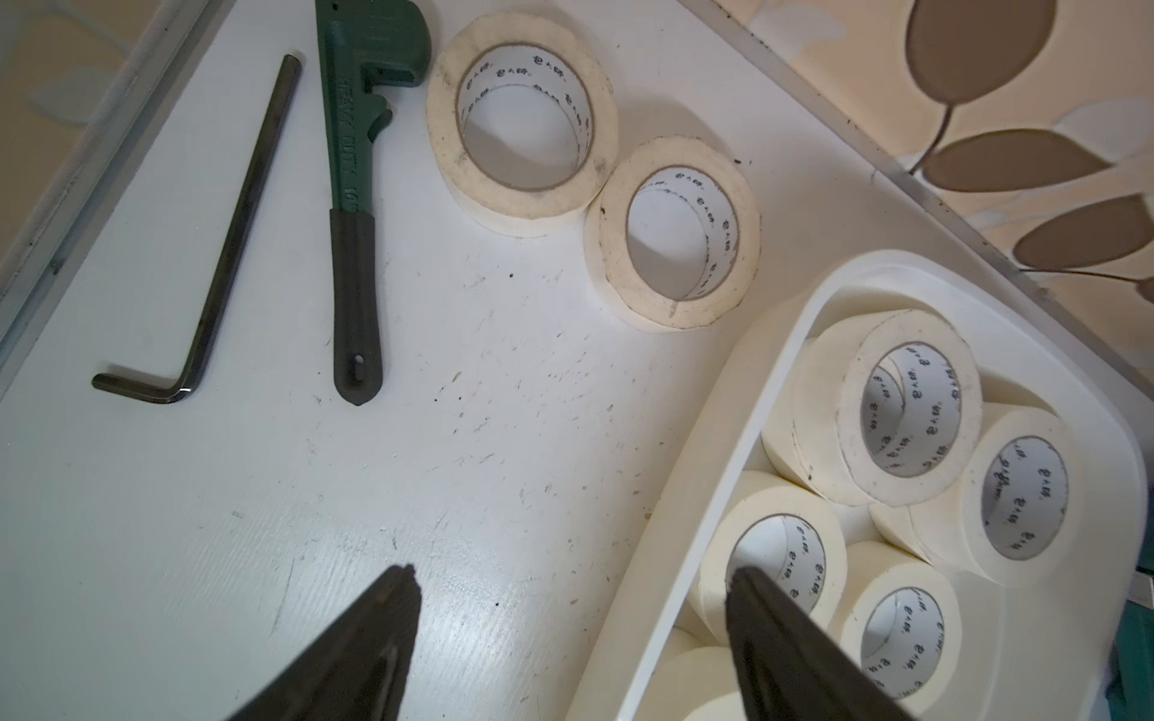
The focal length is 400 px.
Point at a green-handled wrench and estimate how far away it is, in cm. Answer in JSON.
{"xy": [374, 43], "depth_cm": 22.9}
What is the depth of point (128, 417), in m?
0.226
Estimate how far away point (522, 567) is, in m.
0.277
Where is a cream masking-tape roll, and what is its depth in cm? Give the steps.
Pixel: (511, 48)
Endpoints: (432, 146), (613, 99)
Span in the image = sqrt((613 - 432)^2 + (146 - 99)^2) = 187 px
Real span: about 11.2 cm
Depth = focal length * real span / span in the image = 400 * 11.2 / 187 = 24.0 cm
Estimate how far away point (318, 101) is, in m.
0.243
